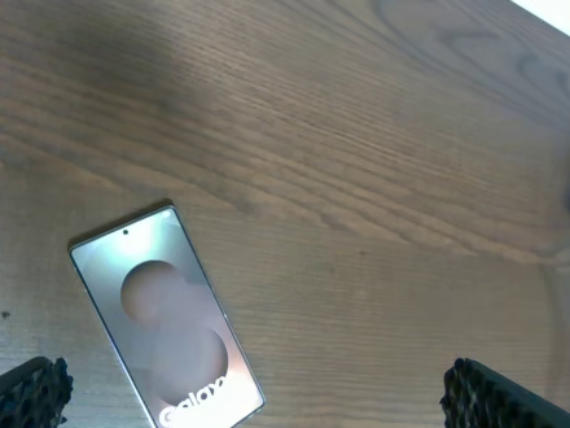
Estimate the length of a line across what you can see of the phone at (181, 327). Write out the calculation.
Physical span ~ 7.6 cm
Endpoints: (119, 357), (221, 309)
Span in pixels = sqrt((221 - 119)**2 + (357 - 309)**2) = 113 px
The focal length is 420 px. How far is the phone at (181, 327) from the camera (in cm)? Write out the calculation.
Distance from the camera = focal length * physical span / span in pixels = 420 * 7.6 / 113 = 28.2 cm
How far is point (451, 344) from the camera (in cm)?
42.2
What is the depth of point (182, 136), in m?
0.32
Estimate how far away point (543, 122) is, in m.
0.56
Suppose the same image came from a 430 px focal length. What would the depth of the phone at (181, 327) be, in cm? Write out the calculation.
Distance from the camera = focal length * physical span / span in pixels = 430 * 7.6 / 113 = 28.9 cm
